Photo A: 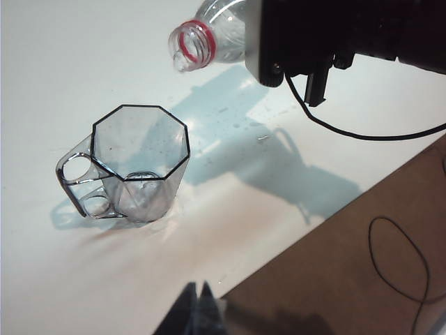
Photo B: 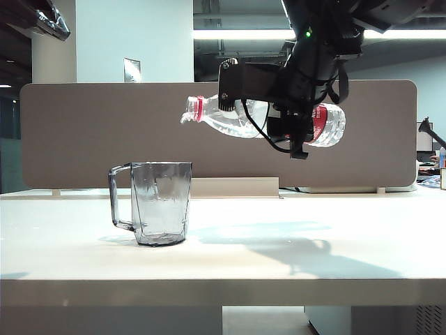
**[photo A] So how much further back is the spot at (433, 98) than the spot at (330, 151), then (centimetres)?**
About 12.5 cm.

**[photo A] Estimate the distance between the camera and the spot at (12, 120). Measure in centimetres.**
Maybe 35.7 cm.

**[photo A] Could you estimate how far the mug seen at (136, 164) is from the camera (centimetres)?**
36.0 cm.

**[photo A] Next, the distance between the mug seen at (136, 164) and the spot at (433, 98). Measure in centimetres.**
It comes to 52.9 cm.

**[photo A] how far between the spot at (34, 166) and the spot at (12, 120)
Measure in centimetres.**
Looks like 6.9 cm.

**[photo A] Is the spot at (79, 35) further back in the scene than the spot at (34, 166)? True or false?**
True.

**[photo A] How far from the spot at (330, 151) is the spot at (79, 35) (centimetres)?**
It's about 39.0 cm.

